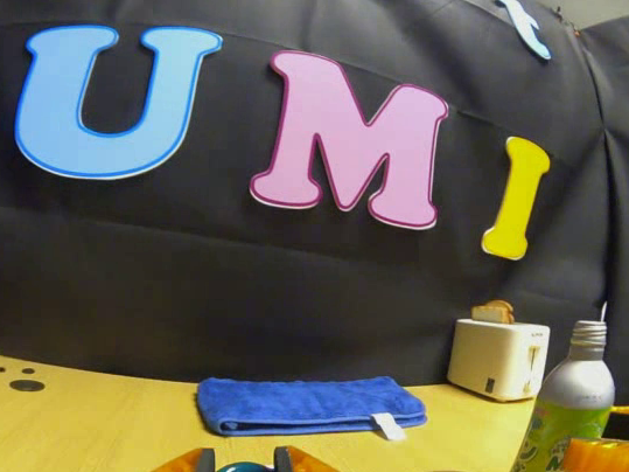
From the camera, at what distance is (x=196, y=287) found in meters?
0.553

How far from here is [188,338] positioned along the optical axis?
0.549 m

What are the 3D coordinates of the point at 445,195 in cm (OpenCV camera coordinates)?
(26.4, -9.6, 71.9)

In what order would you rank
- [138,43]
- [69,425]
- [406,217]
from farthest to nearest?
[406,217]
[138,43]
[69,425]

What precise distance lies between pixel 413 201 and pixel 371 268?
0.165 m

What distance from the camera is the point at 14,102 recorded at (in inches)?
16.55

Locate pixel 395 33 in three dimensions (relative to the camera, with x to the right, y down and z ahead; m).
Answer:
(0.205, -0.524, 0.726)

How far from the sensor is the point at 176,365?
0.542 m

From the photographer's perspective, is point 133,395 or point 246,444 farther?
point 133,395

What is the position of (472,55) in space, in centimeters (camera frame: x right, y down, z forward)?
(42.1, -52.7, 79.4)

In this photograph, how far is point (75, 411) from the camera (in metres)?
0.335

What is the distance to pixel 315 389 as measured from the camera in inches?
20.60

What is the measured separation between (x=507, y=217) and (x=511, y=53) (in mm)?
591

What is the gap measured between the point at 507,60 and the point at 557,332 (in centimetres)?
82.8

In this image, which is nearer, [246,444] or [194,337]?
[246,444]

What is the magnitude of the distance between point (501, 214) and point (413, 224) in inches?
10.04

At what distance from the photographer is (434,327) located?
71.4cm

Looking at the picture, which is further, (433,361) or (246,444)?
(433,361)

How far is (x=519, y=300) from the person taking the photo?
2.562ft

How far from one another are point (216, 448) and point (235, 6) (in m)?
0.804

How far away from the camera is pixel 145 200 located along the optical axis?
520mm

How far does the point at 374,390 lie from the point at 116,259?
0.465m

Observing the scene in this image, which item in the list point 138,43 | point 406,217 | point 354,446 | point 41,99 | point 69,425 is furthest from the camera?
point 406,217
